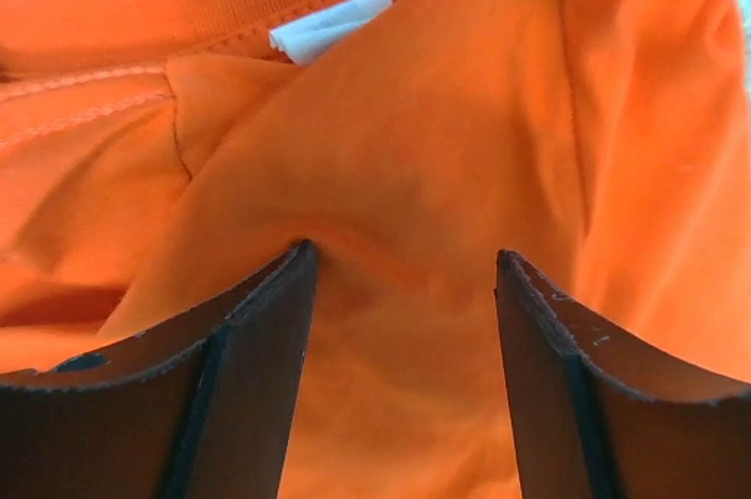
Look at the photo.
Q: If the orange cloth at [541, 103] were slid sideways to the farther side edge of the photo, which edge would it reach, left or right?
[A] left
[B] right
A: A
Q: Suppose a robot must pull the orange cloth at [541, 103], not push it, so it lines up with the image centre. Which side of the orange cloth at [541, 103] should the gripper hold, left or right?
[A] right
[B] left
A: B
